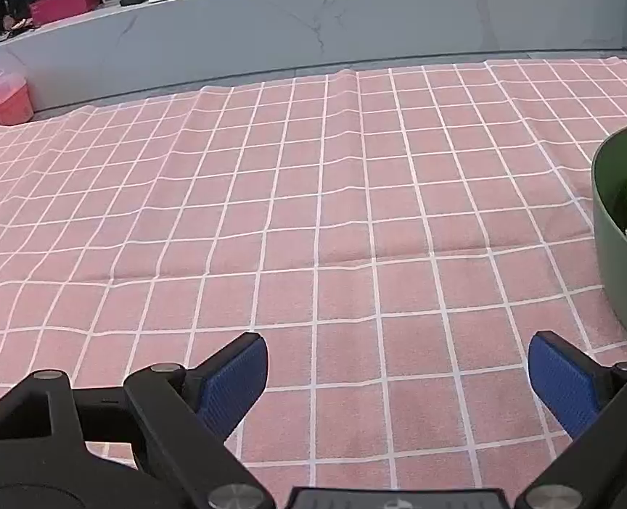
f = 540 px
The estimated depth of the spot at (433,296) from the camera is 0.33 m.
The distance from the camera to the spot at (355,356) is 0.31 m.
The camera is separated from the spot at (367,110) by 0.54 m.
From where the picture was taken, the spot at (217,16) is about 1.64 m away.
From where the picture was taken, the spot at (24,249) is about 0.44 m away.
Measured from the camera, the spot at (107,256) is 0.42 m away.
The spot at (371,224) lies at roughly 0.39 m from the camera.
